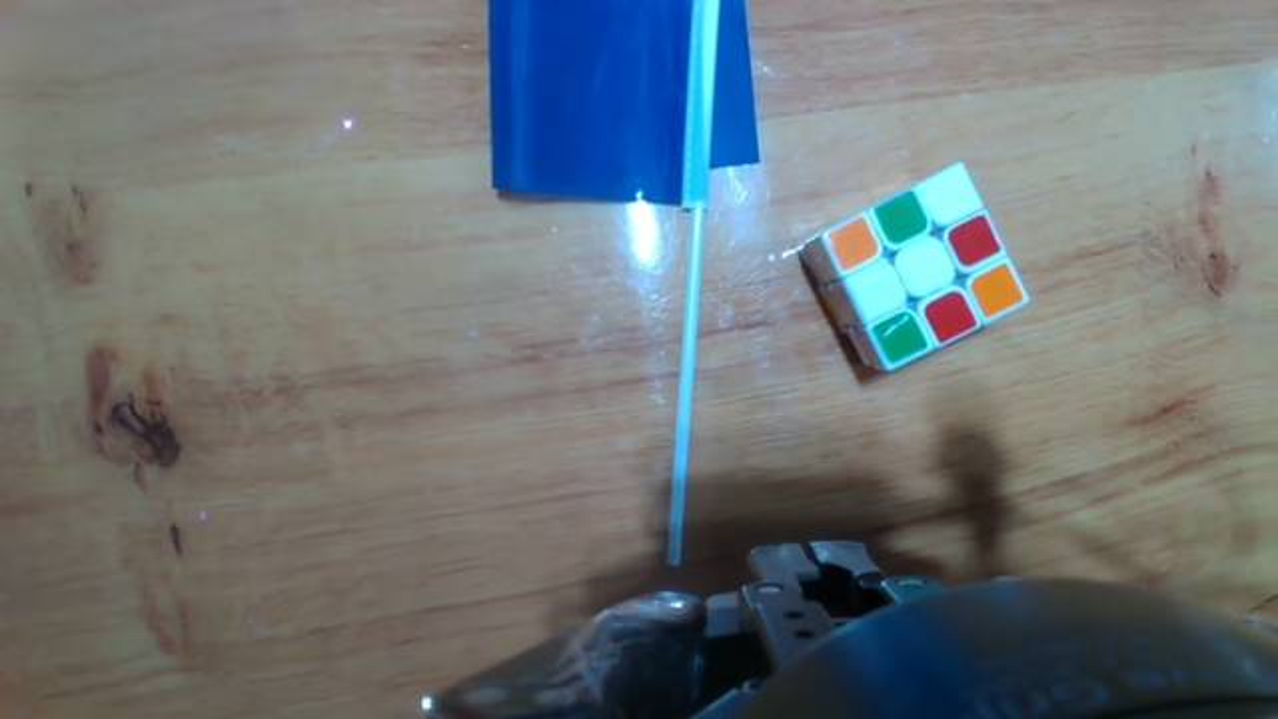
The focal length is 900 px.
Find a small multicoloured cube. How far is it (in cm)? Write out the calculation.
Position in the image: (911, 262)
Endpoints: (880, 204), (948, 342)
Size in pixels = √((948 − 880)² + (342 − 204)²) = 154 px
Real size ≈ 5.4 cm
Depth = focal length × real size ÷ size in pixels = 900 × 5.4 ÷ 154 = 31.6 cm
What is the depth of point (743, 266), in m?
0.374
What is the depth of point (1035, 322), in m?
0.372
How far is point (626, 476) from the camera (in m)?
0.379
